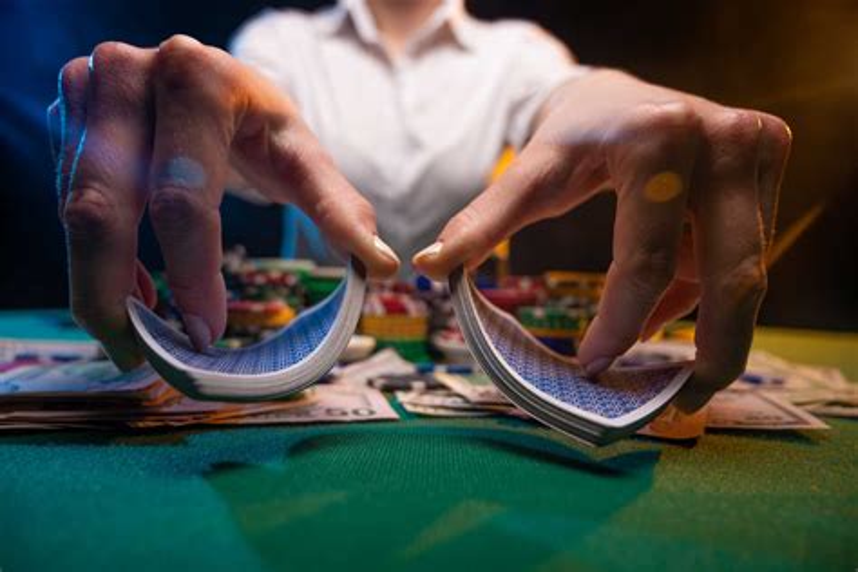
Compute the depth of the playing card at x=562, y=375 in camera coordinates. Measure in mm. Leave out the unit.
333
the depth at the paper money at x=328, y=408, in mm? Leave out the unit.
369
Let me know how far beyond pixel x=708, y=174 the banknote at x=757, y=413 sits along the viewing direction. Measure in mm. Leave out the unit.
68
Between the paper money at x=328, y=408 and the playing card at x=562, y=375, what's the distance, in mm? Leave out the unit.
103
